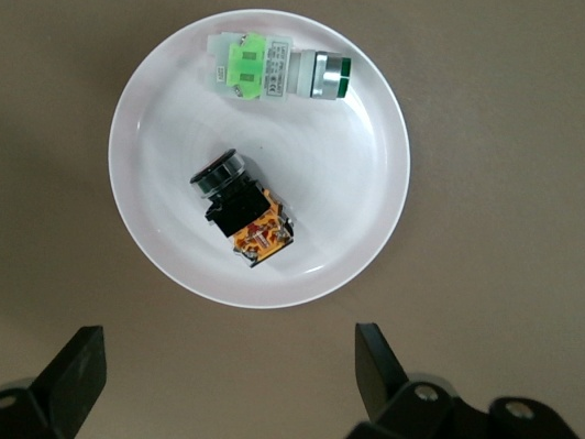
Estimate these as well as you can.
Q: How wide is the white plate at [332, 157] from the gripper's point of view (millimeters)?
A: 184 millimeters
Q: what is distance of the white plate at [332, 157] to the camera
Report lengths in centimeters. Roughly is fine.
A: 27 centimeters
